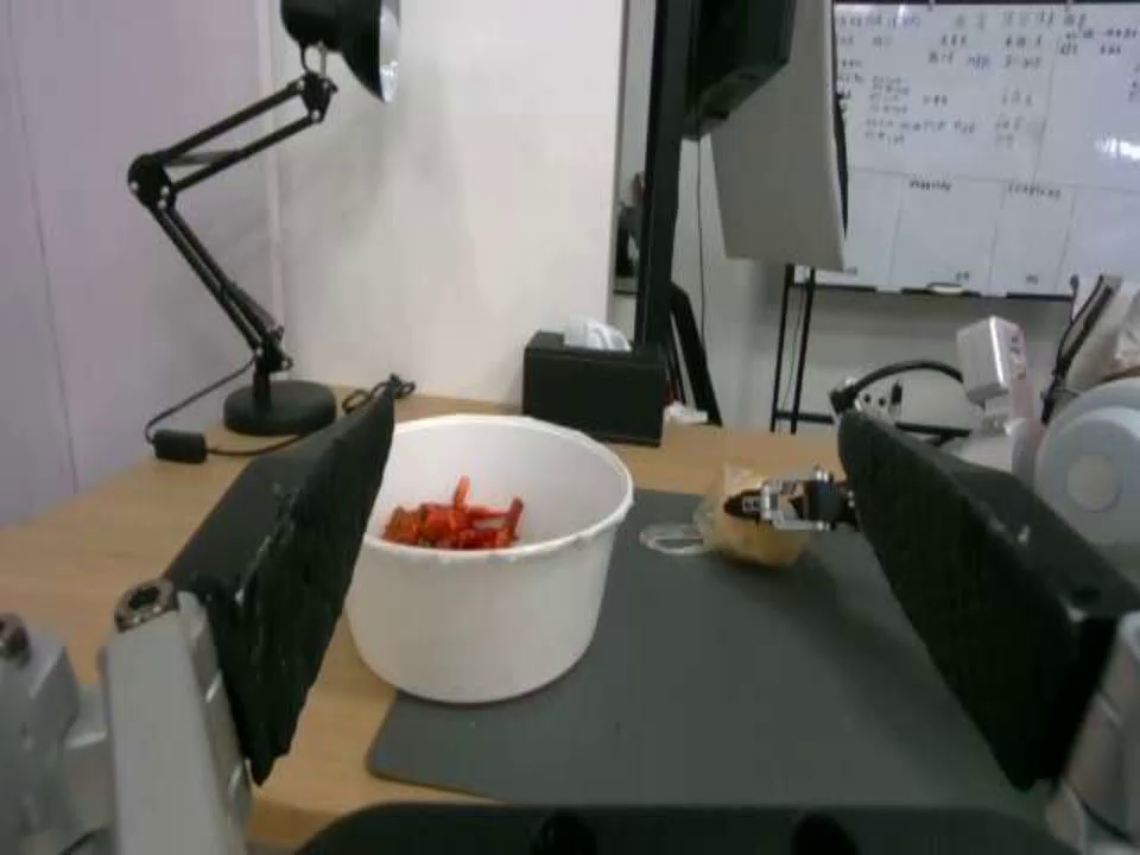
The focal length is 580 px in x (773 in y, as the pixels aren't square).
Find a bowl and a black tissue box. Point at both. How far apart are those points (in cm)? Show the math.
Bowl: at (461, 627), depth ≈ 34.9 cm
Black tissue box: at (603, 393), depth ≈ 79.6 cm
Difference in the image plane ≈ 16.8 cm
Depth difference = 79.6 − 34.9 = 44.7 cm
Distance = √(difference in the image plane² + depth difference²) = √(16.8² + 44.7²) = 47.8 cm
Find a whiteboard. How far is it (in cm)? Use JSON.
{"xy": [992, 116], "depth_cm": 261.5}
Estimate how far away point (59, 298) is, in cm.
95.1
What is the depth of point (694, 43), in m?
0.946
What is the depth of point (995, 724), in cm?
9.3
